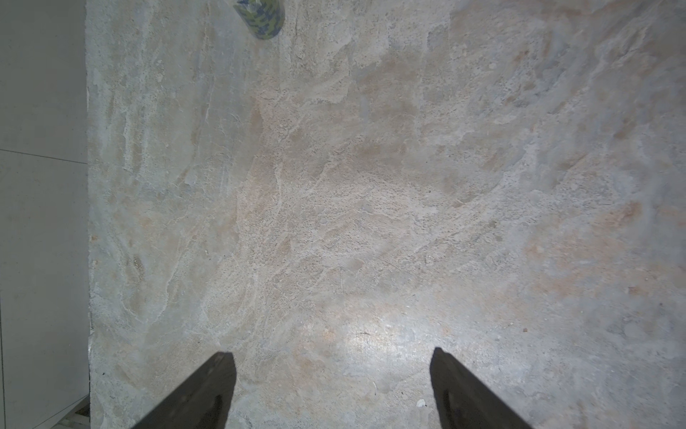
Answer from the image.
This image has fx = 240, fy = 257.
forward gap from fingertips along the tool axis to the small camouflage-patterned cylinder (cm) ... 21
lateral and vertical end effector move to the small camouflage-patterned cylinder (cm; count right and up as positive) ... [-6, 14]
